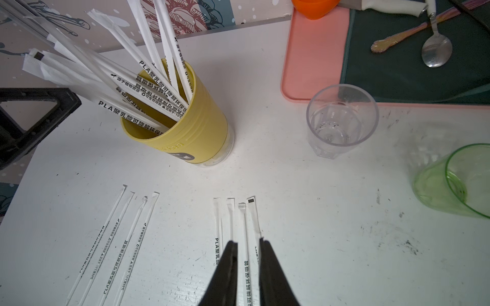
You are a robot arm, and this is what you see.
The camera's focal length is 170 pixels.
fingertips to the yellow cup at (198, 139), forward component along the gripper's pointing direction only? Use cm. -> Roughly 16.0 centimeters
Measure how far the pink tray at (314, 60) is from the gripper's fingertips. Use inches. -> Roughly 14.6 inches
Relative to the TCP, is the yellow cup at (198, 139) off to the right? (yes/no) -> No
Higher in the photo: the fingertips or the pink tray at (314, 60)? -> The pink tray at (314, 60)
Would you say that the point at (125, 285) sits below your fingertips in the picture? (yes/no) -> Yes
